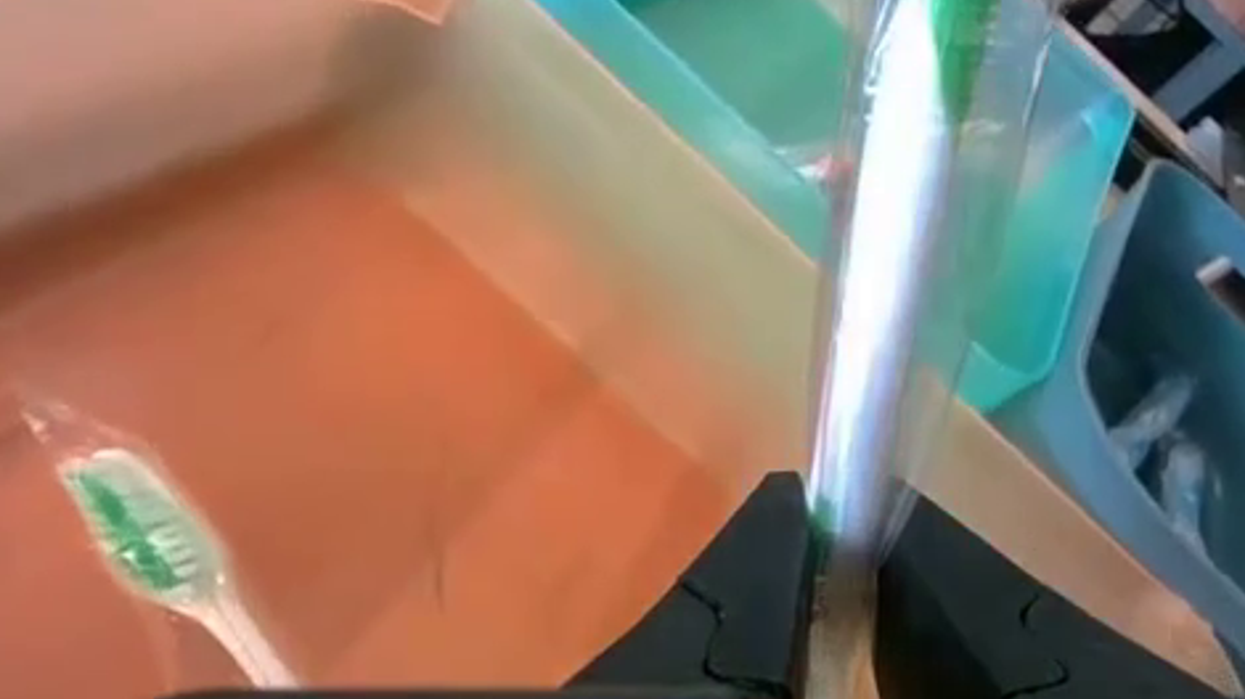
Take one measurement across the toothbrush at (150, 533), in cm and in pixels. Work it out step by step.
True size: about 4.5 cm
Edge pixels: (95, 451), (239, 666)
Size in pixels = sqrt((239 - 95)^2 + (666 - 451)^2) = 259 px
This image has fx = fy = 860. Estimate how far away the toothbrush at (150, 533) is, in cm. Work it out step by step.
Distance = focal length * true size / size in pixels = 860 * 4.5 / 259 = 14.9 cm
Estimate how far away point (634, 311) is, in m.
0.216
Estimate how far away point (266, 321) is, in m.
0.179
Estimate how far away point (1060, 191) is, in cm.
36.8
